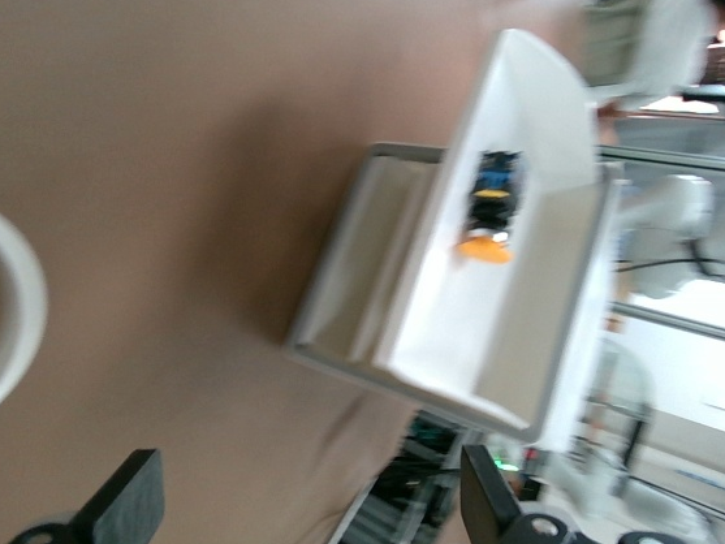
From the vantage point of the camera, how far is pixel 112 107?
1.135ft

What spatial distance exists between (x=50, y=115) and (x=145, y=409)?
25.2 centimetres

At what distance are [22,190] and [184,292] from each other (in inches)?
6.24

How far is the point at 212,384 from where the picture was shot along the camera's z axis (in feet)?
1.636

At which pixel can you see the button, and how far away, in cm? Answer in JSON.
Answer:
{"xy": [492, 203], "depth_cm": 38.9}

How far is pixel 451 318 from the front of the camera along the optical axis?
413 mm

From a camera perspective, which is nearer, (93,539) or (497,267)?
(93,539)

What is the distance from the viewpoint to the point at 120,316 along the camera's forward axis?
39.2cm

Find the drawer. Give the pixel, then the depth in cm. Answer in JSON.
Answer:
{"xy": [499, 276], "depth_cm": 48.7}

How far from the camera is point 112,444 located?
1.357 ft

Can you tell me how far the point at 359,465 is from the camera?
0.843m

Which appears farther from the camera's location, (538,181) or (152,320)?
(538,181)

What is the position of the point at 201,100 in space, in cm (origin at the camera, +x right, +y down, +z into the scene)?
(-13.2, -14.0, 40.7)

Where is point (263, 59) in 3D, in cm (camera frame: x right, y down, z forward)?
(-9.0, -19.4, 45.3)

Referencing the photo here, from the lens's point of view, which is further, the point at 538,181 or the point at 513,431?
the point at 538,181

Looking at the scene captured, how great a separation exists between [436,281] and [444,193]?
0.068 m

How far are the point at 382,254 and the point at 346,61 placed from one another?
0.226m

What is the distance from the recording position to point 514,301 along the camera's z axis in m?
0.504

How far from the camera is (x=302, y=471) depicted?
0.688m
